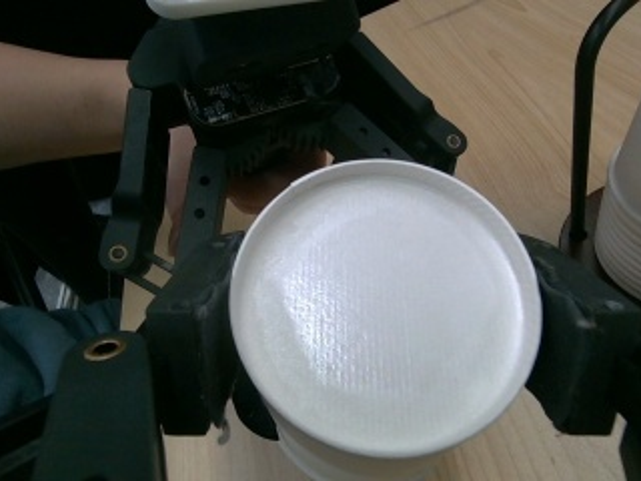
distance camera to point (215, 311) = 7 centimetres
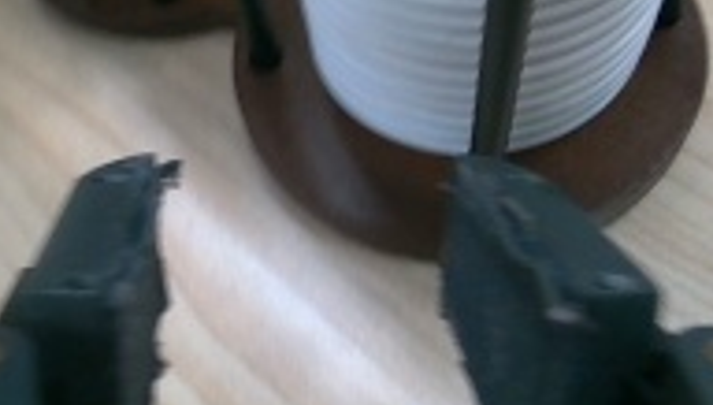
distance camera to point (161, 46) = 22 centimetres
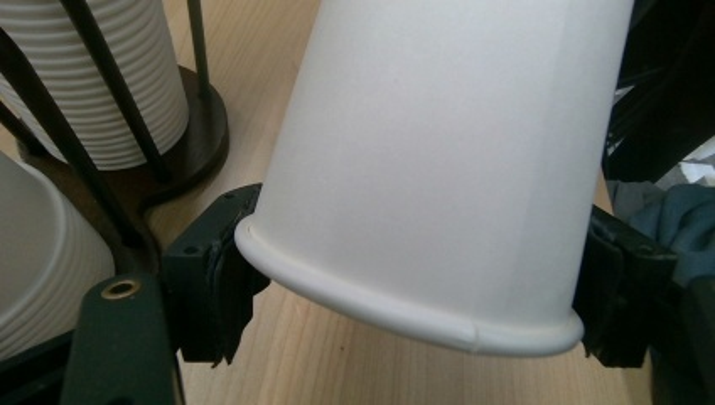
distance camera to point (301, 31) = 30 centimetres
